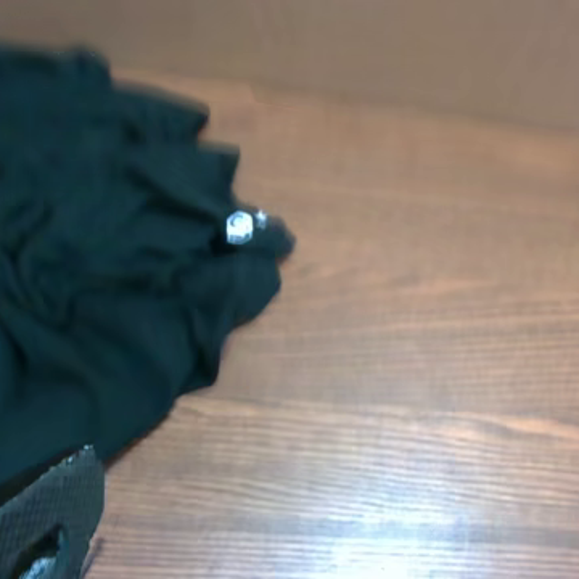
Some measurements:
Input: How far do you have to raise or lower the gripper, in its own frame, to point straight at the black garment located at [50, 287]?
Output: Down: 7.0 cm
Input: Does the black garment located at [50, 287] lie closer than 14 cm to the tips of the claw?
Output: Nope
